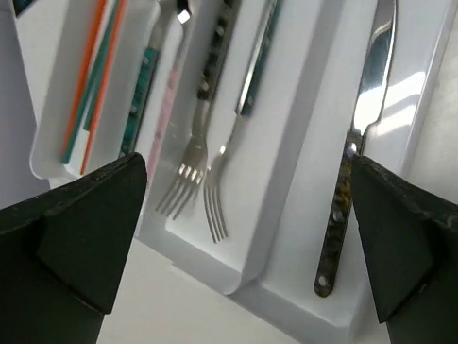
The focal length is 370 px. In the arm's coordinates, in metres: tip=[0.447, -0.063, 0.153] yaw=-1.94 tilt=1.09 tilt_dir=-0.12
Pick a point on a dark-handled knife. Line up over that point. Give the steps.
Dark-handled knife: at (366, 127)
Where the gripper would land: (332, 169)
Gap right in the picture ≈ 0.027 m
Gap up in the picture ≈ 0.028 m
Picture right, in the arm's axes = (cos(yaw), sin(yaw)) = (cos(-1.94), sin(-1.94)) = (-0.361, -0.933)
Picture up, in the arm's axes = (-sin(yaw), cos(yaw)) = (0.933, -0.361)
Move = gap right · picture right + gap up · picture up = 0.027 · (-0.361, -0.933) + 0.028 · (0.933, -0.361) = (0.016, -0.035) m
Goal = tip + move = (0.447, -0.063) + (0.016, -0.035) = (0.463, -0.098) m
Distance to move = √(0.016² + (-0.035)²) = 0.038 m
Already lined up (within 0.02 m)? 0.038 ≥ 0.02, so no
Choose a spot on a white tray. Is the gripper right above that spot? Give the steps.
White tray: at (445, 23)
Where the gripper would land: (332, 169)
Gap right in the picture ≈ 0.079 m
Gap up in the picture ≈ 0.086 m
Picture right, in the arm's axes = (cos(yaw), sin(yaw)) = (cos(-1.94), sin(-1.94)) = (-0.361, -0.933)
Picture up, in the arm's axes = (-sin(yaw), cos(yaw)) = (0.933, -0.361)
Move = gap right · picture right + gap up · picture up = 0.079 · (-0.361, -0.933) + 0.086 · (0.933, -0.361) = (0.052, -0.105) m
Goal = tip + move = (0.447, -0.063) + (0.052, -0.105) = (0.499, -0.168) m
Distance to move = √(0.052² + (-0.105)²) = 0.117 m
Lined up (within 0.02 m)? 0.117 ≥ 0.02, so no
